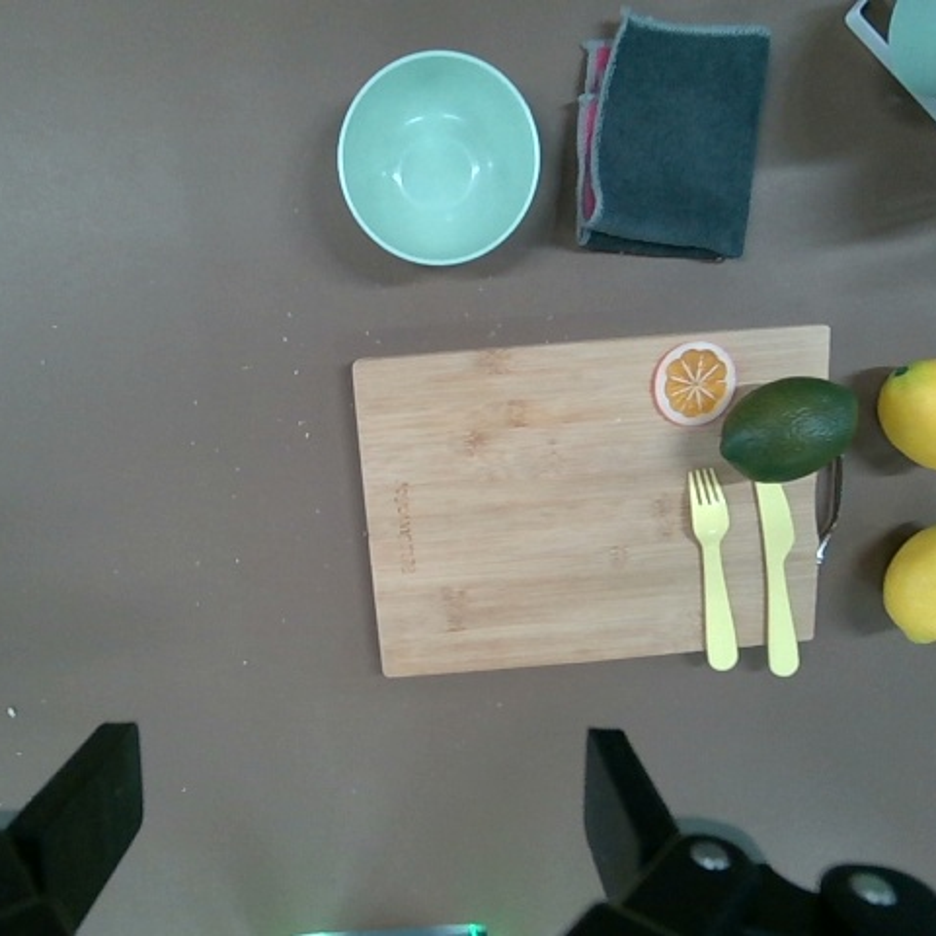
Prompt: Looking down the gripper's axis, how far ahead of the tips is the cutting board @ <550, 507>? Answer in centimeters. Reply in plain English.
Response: The cutting board @ <550, 507> lies ahead of the gripper tips, along the gripper axis, by 37.9 centimeters.

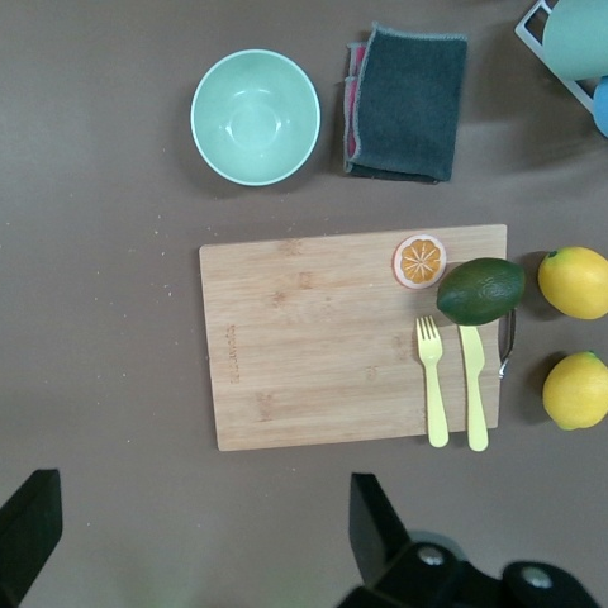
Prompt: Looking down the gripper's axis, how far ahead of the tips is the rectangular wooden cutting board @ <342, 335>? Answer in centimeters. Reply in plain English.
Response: The rectangular wooden cutting board @ <342, 335> lies ahead of the gripper tips, along the gripper axis, by 37.9 centimeters.

